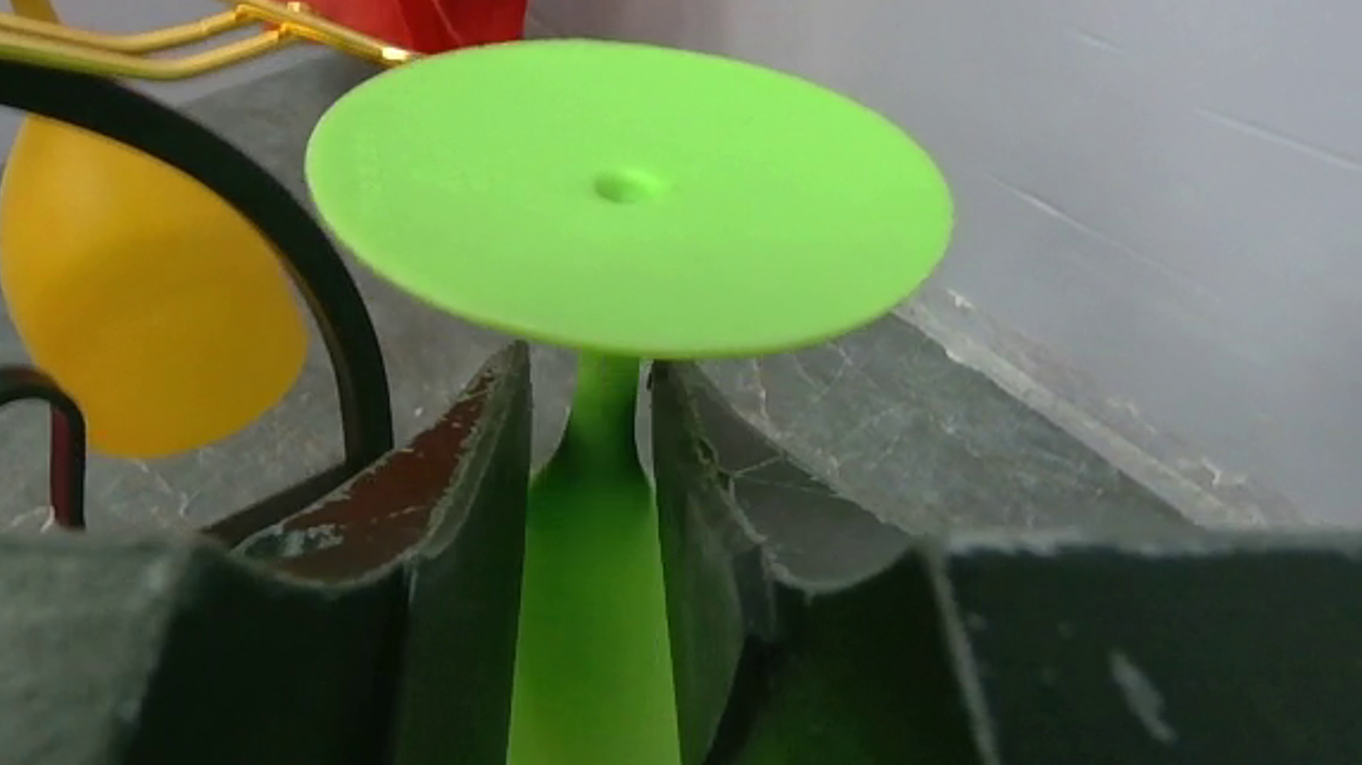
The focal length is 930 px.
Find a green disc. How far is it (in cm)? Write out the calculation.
Position in the image: (645, 200)
Endpoints: (308, 159), (947, 239)
Apparent span = sqrt((947 - 308)**2 + (239 - 159)**2) = 644 px
Actual span ~ 7.2 cm
Distance = focal length * actual span / apparent span = 930 * 7.2 / 644 = 10.4 cm
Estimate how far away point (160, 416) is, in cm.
28.3
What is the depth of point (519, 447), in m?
0.121
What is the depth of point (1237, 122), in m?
0.284
